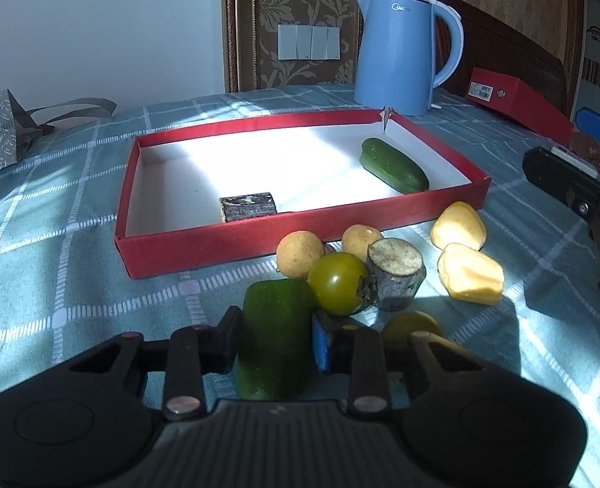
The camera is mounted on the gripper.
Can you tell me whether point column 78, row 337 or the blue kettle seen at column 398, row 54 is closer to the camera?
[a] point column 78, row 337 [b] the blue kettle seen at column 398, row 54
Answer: [a] point column 78, row 337
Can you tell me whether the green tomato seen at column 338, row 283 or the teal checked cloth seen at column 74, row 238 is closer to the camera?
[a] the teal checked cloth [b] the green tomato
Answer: [b] the green tomato
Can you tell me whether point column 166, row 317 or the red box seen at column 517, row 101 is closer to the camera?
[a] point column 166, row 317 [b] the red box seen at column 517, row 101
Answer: [a] point column 166, row 317
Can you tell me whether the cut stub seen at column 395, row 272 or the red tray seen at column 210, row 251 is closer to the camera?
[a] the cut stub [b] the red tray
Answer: [a] the cut stub
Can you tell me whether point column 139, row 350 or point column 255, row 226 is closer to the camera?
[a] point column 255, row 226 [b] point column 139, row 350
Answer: [b] point column 139, row 350
